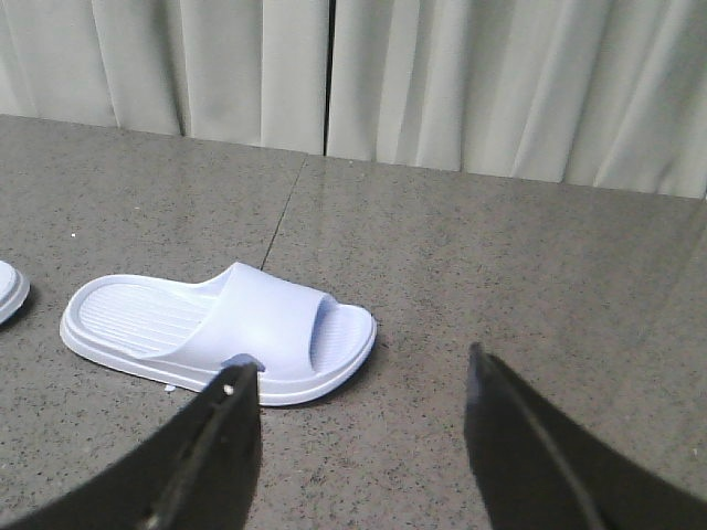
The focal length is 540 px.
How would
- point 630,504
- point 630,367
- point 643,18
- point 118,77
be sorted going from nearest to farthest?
point 630,504 < point 630,367 < point 643,18 < point 118,77

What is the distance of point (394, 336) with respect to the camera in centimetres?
46.7

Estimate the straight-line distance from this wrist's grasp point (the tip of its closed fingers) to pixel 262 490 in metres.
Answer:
0.26

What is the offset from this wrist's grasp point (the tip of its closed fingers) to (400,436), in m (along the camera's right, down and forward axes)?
(0.032, 0.097, 0.266)

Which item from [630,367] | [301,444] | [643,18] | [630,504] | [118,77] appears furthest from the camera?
[118,77]

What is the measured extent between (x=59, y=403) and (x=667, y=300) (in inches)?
21.53

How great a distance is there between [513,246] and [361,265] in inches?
7.03

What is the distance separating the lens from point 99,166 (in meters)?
0.67

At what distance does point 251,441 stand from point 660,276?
588 millimetres

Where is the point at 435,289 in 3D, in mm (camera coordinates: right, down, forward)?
(83, 36, 527)

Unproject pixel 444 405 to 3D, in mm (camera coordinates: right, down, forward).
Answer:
(71, 115, 409)

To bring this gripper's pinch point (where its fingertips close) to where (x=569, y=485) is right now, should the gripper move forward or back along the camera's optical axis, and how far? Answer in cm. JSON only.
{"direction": "back", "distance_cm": 4.8}

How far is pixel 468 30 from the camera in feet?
2.13

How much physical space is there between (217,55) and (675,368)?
0.62 meters

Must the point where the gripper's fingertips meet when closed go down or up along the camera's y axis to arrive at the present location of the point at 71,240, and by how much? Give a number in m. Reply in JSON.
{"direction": "up", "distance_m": 0.044}

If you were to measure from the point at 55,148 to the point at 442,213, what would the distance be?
1.627ft

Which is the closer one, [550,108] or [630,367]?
[630,367]

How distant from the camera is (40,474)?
0.34 metres

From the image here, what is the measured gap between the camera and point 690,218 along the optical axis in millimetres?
700

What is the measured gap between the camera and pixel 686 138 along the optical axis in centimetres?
70.9

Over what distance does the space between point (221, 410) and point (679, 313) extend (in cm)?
55.6

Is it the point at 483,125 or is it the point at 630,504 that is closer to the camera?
the point at 630,504

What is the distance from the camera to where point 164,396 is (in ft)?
1.30

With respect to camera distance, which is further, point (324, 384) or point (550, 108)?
point (550, 108)

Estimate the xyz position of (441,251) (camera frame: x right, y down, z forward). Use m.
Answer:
(0.098, -0.002, 0.585)

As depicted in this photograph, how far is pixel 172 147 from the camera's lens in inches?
29.02

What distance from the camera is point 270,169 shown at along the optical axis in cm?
70.7
